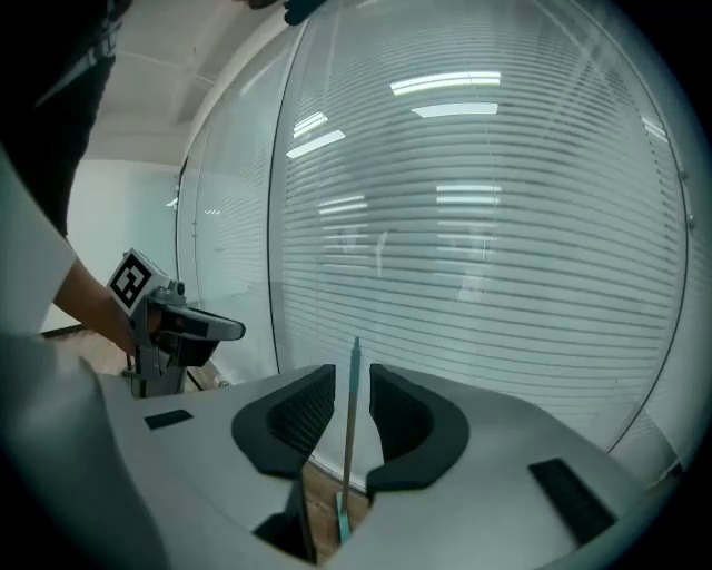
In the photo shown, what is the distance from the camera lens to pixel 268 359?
1.999 feet

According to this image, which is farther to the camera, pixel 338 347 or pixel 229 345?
pixel 229 345

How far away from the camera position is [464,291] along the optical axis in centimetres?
26.2

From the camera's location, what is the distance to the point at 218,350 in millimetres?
1003

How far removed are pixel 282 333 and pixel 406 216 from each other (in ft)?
1.667

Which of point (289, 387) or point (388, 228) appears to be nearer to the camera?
point (289, 387)

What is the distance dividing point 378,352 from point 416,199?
33.0 cm

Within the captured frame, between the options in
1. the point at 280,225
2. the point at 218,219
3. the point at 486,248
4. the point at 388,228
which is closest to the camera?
the point at 486,248

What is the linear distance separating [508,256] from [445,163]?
0.194 m

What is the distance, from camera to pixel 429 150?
248 millimetres

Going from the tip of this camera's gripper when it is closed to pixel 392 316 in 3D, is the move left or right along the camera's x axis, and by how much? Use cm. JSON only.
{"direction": "right", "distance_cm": 8.6}

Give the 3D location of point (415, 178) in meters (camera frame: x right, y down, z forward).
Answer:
(0.113, -0.192, 0.273)

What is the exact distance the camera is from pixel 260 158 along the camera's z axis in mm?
478

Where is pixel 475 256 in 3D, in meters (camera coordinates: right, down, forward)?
(0.203, -0.043, 0.245)

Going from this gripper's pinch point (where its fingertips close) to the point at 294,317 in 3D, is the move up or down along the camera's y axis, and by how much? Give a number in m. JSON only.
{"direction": "down", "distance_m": 0.056}

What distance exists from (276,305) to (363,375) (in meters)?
0.339

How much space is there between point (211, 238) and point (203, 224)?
0.247 m

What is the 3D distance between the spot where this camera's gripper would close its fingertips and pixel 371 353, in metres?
0.300

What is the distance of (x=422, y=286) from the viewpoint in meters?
0.301

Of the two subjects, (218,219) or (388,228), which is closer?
(388,228)

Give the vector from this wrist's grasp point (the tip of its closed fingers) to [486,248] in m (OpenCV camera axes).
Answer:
(0.225, -0.109, 0.127)

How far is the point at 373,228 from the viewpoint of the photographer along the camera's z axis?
13.09 inches

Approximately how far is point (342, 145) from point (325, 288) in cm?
35.5

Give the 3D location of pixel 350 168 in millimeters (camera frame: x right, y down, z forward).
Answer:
(-8, -253, 333)

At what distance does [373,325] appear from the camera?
0.368 meters

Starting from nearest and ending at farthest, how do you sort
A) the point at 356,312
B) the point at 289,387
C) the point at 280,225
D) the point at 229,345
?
the point at 289,387, the point at 356,312, the point at 280,225, the point at 229,345

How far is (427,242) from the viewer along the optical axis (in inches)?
11.12
